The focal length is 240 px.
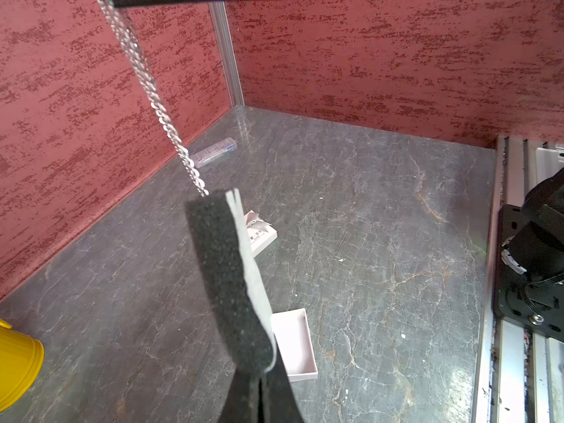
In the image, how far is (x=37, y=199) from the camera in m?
0.432

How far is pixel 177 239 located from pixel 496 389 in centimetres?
50.5

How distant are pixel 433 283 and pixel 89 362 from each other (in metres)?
0.527

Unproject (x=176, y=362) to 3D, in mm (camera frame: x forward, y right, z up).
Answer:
(328, -151, -201)

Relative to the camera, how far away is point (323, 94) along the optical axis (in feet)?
2.291

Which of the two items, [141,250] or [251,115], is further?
[251,115]

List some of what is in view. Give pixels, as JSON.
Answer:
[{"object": "foam insert", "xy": [219, 264]}]

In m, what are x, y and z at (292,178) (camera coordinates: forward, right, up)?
(0.551, 0.021, 0.071)

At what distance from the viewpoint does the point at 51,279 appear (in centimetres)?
42.8

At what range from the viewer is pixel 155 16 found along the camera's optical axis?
0.531 meters

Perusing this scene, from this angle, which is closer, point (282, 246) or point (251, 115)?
point (282, 246)

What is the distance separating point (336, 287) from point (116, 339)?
0.353 metres

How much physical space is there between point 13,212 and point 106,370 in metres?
0.344

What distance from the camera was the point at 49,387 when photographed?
31.4 cm

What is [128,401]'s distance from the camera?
0.300 metres

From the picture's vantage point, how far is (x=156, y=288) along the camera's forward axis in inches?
15.81

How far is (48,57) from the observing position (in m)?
0.385

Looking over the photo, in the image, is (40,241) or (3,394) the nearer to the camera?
(3,394)
